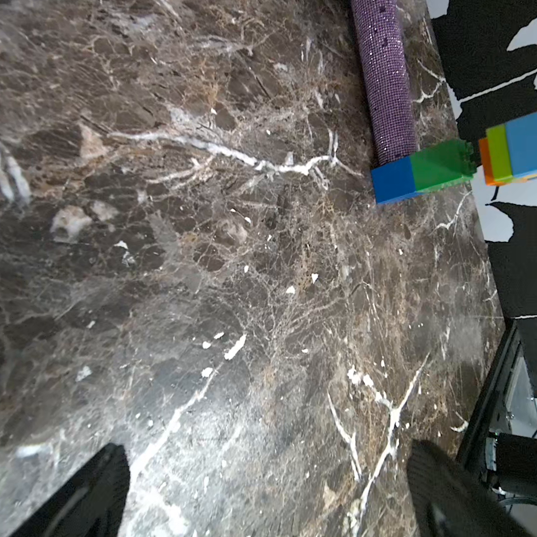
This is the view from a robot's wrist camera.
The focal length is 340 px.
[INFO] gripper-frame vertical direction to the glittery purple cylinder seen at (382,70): Up.
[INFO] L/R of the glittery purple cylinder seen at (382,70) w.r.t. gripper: Right.
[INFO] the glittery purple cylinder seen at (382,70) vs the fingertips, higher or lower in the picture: Higher.
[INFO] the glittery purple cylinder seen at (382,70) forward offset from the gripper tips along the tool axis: 30cm.
